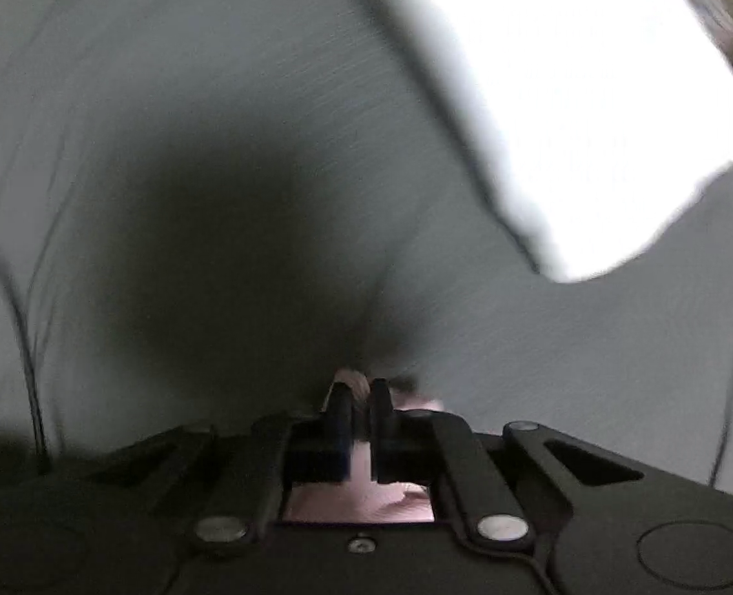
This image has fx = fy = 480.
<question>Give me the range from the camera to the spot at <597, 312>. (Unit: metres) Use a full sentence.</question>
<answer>The depth of the spot at <597, 312> is 0.194 metres.</answer>
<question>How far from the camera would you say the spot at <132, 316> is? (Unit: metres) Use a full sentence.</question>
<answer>Along the camera's viewing axis, the spot at <132, 316> is 0.156 metres out.</answer>
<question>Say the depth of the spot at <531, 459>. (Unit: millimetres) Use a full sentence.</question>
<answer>Along the camera's viewing axis, the spot at <531, 459> is 81 millimetres out.</answer>
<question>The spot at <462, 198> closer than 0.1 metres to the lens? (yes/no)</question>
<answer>No</answer>
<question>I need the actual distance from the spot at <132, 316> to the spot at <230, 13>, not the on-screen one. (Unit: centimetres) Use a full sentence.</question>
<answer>From the spot at <132, 316> to the spot at <230, 13> it is 12.2 centimetres.</answer>
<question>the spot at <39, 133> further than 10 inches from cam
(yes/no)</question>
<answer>No</answer>
